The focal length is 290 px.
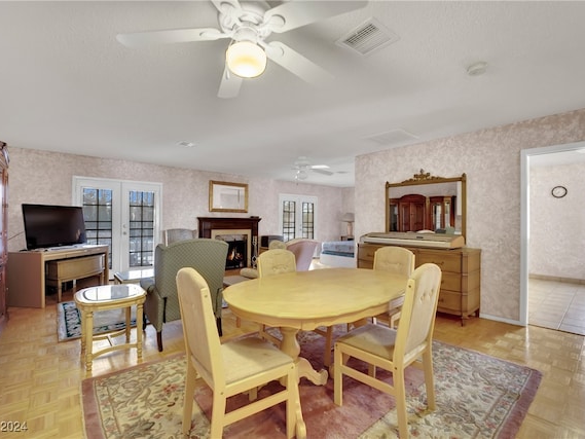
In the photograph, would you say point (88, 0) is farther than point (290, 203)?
No

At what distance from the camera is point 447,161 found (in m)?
3.80

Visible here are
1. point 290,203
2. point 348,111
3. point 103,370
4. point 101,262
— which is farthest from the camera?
point 290,203

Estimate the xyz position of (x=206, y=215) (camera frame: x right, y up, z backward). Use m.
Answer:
(-1.95, 0.09, -6.60)

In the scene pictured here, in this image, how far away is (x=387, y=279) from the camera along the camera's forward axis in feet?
7.63

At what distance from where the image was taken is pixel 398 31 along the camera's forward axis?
1684mm

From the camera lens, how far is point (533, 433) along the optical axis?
1.58 metres

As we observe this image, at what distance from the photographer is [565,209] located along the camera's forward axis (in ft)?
17.2

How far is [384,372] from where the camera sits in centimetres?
221

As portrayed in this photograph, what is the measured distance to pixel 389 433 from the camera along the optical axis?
1.58 m

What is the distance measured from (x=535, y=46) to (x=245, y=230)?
5.95 meters

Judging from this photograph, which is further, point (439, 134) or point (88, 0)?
point (439, 134)

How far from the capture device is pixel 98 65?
209 centimetres

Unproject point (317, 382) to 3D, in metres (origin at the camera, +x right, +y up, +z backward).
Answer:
(0.17, -1.10, -1.94)

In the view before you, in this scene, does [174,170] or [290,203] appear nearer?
[174,170]

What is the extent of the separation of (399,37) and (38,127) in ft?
13.4

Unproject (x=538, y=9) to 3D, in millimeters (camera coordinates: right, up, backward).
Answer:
(1287, 1097, -1489)

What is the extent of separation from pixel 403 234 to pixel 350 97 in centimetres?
214

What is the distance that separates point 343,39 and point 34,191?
5.30 meters

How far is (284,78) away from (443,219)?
2.81 meters

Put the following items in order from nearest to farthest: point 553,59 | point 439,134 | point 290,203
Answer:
point 553,59, point 439,134, point 290,203

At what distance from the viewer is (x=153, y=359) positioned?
97.1 inches

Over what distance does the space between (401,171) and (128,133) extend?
3.78 m
